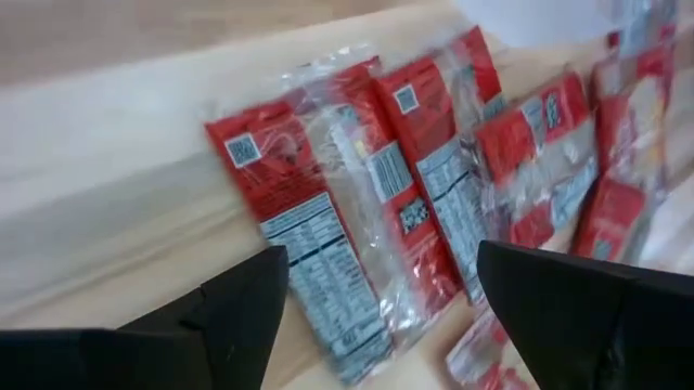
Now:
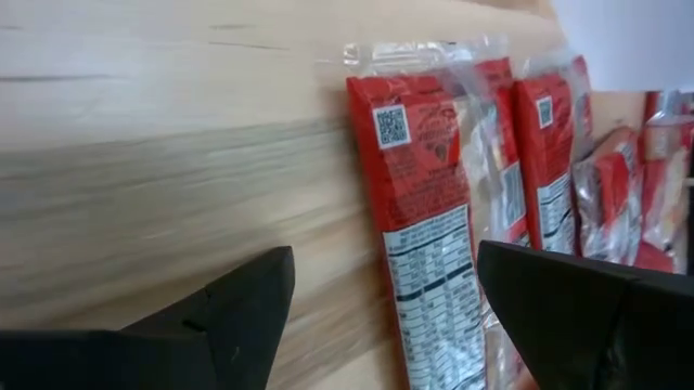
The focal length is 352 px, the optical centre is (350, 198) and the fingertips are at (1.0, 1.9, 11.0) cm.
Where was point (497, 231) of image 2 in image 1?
[368, 206]
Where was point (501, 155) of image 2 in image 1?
[364, 145]
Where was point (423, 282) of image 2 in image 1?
[298, 254]
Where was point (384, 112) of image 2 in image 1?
[234, 142]
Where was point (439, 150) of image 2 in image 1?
[289, 157]
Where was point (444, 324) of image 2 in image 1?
[326, 282]
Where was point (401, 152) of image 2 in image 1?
[255, 166]
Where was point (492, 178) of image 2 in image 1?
[354, 165]
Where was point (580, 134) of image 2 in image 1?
[469, 104]
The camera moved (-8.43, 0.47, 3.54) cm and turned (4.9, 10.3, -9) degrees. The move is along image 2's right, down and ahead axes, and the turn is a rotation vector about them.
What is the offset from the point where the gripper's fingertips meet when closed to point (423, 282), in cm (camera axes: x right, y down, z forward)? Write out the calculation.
Match in image 1: (298, 254)
Lens distortion: small
Corrected for the turn = (298, 254) rotated by (-4.9, -10.3, 9) degrees = (218, 274)
Disparity in x = 218 - 423 = -205 px
Pixels from centre = 218 - 350 = -132 px
Depth = (focal length × move right - pixels from centre × move ahead) / disparity = (352 × (-8.43) - (-132) × 3.54) / (-205) = (-2967.36 - (-467.28)) / (-205) = -2500.08 / (-205) = 12.2 cm
Right of the camera = (x - centre x) × depth / focal length = (423 - 350) × 12.2 / 352 = 2.5 cm
Down from the camera = (y - centre y) × depth / focal length = (282 - 198) × 12.2 / 352 = 2.9 cm
Offset = (right, down, depth) - fingertips = (2.5, 2.9, 12.2) - (1.0, 1.9, 11.0) = (1.5, 1.0, 1.2) cm
Between the fingers? maybe
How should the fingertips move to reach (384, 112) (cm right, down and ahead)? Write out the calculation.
Match in image 1: (234, 142)
Lens distortion: small
Corrected for the turn = (234, 142) rotated by (-4.9, -10.3, 9) degrees = (170, 146)
Disparity in x = 170 - 384 = -214 px
Pixels from centre = 170 - 350 = -180 px
Depth = (focal length × move right - pixels from centre × move ahead) / disparity = (352 × (-8.43) - (-180) × 3.54) / (-214) = (-2967.36 - (-637.2)) / (-214) = -2330.16 / (-214) = 10.9 cm
Right of the camera = (x - centre x) × depth / focal length = (384 - 350) × 10.9 / 352 = 1.1 cm
Down from the camera = (y - centre y) × depth / focal length = (112 - 198) × 10.9 / 352 = -2.7 cm
Offset = (right, down, depth) - fingertips = (1.1, -2.7, 10.9) - (1.0, 1.9, 11.0) = (0.1, -4.6, -0.1) cm
Between the fingers? no
